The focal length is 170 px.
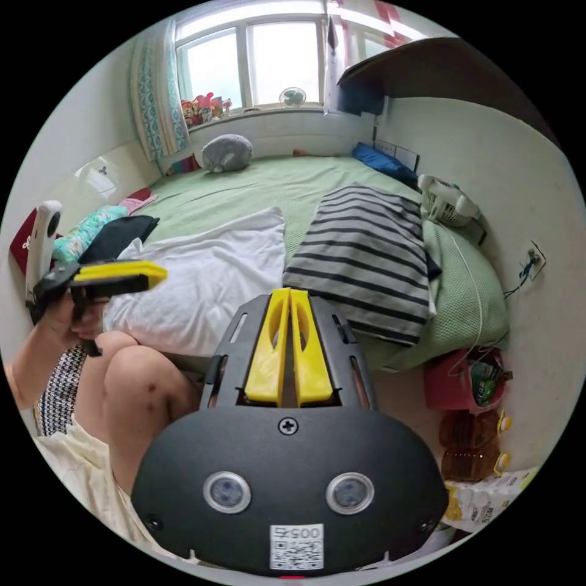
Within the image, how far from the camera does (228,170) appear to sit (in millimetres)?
929

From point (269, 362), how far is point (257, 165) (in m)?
1.28

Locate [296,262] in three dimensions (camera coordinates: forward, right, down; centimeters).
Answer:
(28.3, 0.4, -5.7)

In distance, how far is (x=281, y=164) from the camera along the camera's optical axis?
0.91 meters

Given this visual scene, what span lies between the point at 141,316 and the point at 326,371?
0.39m

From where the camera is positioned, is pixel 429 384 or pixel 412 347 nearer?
pixel 412 347

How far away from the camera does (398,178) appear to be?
68.5 centimetres

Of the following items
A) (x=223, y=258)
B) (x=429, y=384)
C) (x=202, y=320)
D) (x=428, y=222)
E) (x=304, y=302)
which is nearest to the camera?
(x=304, y=302)

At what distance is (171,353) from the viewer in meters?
0.27

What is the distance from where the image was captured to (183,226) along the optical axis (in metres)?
0.49

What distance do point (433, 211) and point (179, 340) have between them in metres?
0.79

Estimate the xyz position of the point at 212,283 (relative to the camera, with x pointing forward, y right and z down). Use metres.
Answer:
(0.319, -0.164, -0.025)

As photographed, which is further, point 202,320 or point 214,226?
point 214,226

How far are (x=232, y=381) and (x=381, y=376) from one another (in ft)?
2.38

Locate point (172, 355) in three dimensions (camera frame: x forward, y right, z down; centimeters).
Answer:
(27.3, -24.0, 11.6)

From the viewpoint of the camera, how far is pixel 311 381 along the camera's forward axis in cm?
6.4

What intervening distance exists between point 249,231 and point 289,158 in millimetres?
1060

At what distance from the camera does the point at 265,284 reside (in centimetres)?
30.3

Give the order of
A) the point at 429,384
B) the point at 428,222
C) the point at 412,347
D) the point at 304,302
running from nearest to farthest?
the point at 304,302 < the point at 412,347 < the point at 428,222 < the point at 429,384

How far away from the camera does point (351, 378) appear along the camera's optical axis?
0.208ft

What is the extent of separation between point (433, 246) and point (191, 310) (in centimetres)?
57.2

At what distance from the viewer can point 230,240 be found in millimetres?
393

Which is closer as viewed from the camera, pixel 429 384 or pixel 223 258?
pixel 223 258
